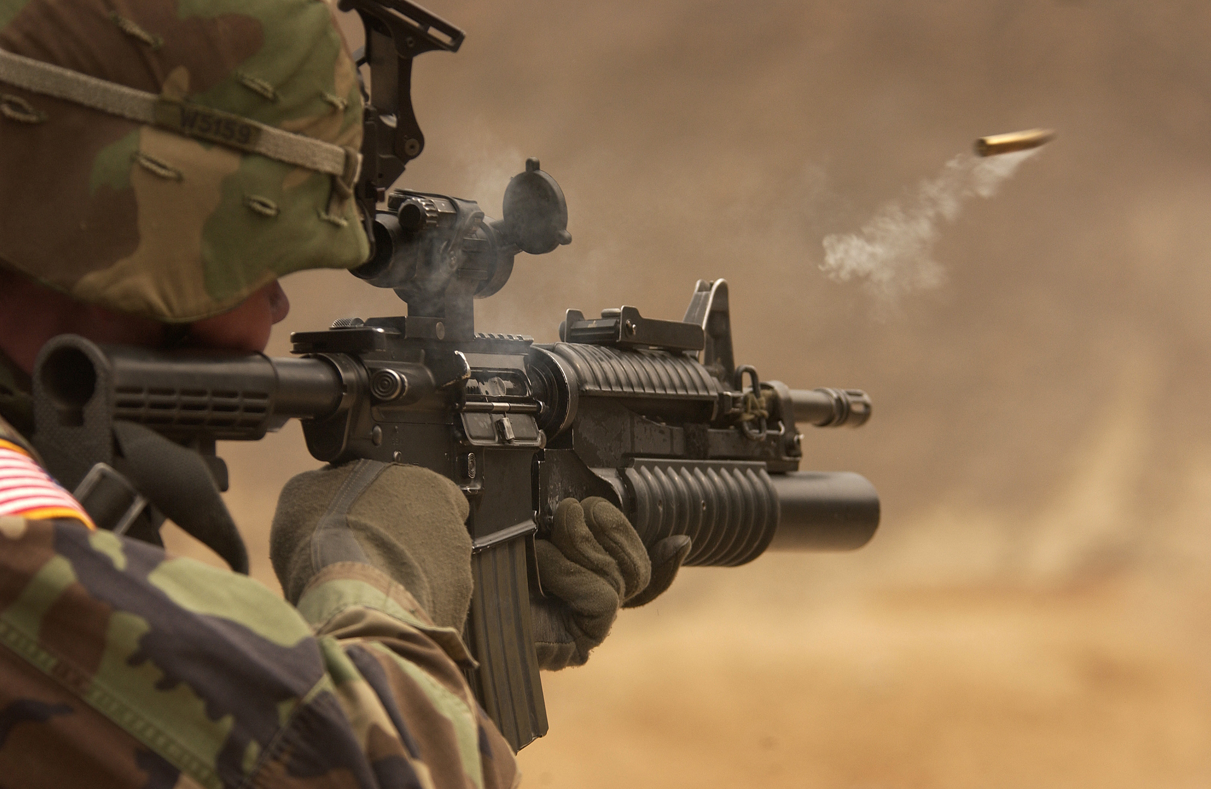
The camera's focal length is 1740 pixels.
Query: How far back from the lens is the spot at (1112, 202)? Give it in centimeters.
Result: Depth: 125.9 centimeters.
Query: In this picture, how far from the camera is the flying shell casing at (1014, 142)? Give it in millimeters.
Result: Approximately 918 millimeters.
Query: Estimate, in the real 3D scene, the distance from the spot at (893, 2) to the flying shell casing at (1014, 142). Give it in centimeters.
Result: About 31.1 centimeters.
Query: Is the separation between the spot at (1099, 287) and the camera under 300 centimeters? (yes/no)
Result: Yes.
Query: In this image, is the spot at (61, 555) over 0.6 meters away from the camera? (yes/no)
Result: No.
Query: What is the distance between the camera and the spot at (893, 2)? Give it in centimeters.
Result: I'd estimate 119.7 centimeters.
